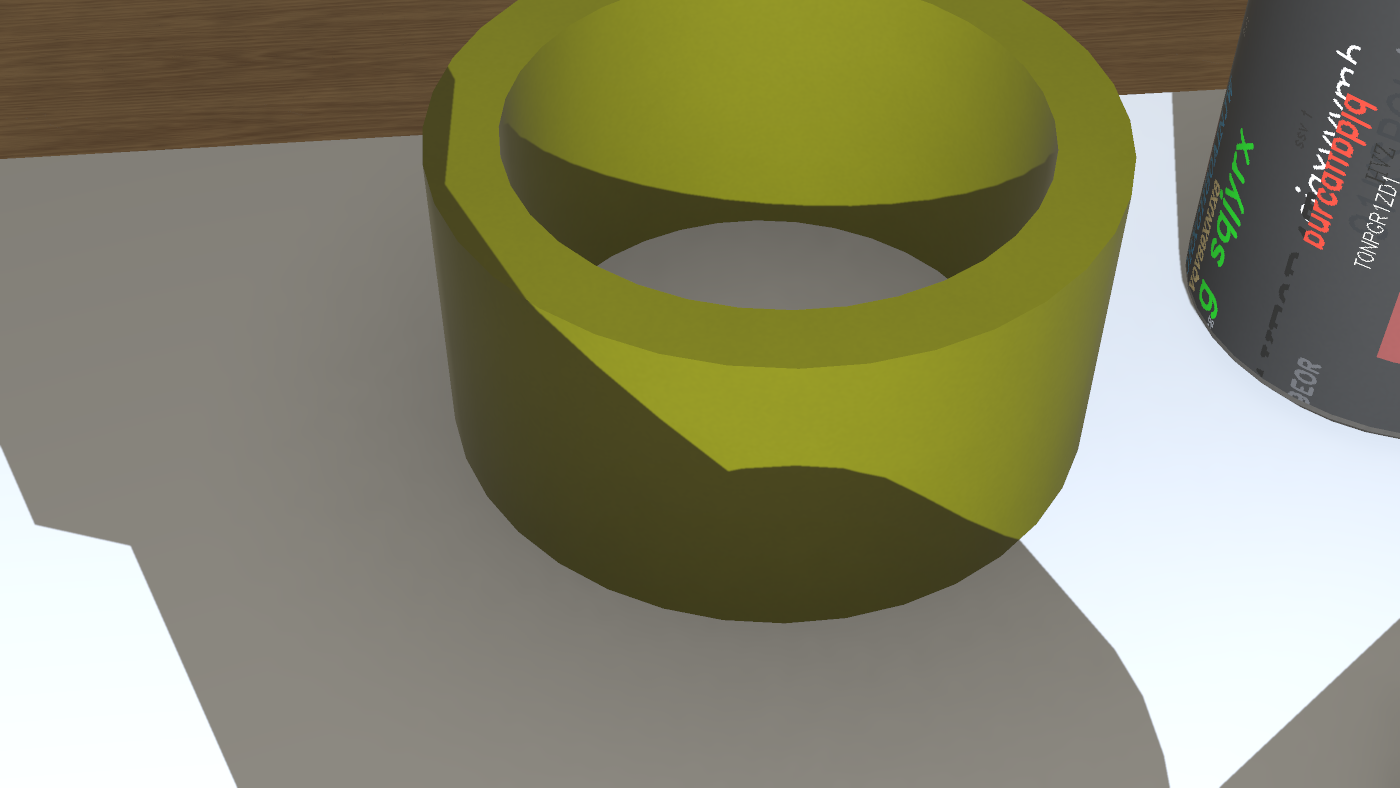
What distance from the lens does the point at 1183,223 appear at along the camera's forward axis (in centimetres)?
31.4

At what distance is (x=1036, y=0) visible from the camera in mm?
1574

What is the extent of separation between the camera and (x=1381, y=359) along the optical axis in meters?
0.264

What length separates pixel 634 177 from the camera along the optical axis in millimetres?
300

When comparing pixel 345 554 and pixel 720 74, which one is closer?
pixel 345 554

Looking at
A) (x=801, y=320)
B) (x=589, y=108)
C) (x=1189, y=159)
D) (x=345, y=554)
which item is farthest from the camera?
(x=1189, y=159)

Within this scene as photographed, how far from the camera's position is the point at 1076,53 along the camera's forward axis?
26.6 cm

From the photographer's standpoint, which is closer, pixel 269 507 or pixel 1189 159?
pixel 269 507

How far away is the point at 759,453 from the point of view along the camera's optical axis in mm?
230

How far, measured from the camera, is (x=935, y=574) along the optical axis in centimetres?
25.4

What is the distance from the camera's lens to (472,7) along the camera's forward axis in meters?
1.564

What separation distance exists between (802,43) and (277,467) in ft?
0.338

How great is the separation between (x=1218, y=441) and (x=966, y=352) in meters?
0.071

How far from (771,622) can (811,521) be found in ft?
0.069

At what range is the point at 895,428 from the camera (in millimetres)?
229

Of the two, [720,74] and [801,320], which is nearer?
[801,320]

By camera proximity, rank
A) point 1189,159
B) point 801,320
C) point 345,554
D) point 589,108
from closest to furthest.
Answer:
point 801,320
point 345,554
point 589,108
point 1189,159

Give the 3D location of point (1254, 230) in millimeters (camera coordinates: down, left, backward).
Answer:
(-24, -80, -270)

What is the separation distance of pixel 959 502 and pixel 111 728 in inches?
4.50

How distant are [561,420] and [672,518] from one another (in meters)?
0.019

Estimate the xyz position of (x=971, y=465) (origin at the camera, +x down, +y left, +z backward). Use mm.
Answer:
(9, -35, -241)

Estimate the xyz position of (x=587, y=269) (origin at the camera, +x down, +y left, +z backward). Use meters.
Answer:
(-0.016, 0.014, -0.232)

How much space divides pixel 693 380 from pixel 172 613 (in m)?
0.084
